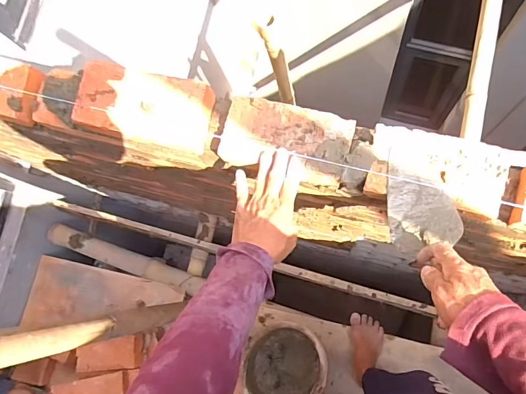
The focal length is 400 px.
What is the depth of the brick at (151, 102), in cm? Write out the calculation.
Edges: (78, 90), (211, 120)
Actual size ≈ 21.1 cm
Size in the image = √((211 - 78)² + (120 - 90)²) = 136 px
Depth = focal length · actual size / size in the image = 400 · 21.1 / 136 = 62.1 cm
